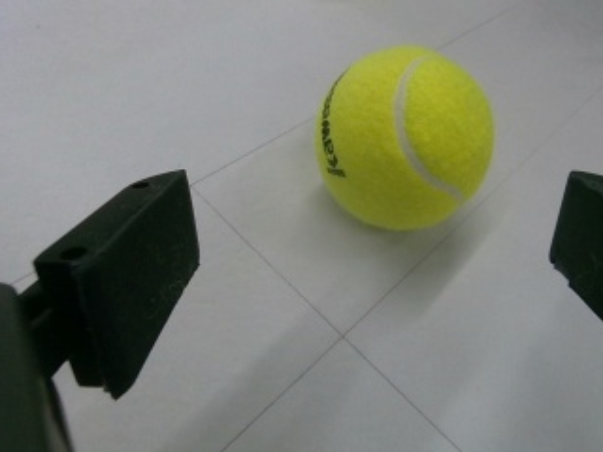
**Question:** Could you tell me whether the fuzzy yellow-green tennis ball would fit into a gap 4 centimetres wide? (yes/no)
**Answer:** no

**Question:** Camera-to-fuzzy yellow-green tennis ball range? A rough figure will do. Write numbers in words.
**Answer:** twelve centimetres

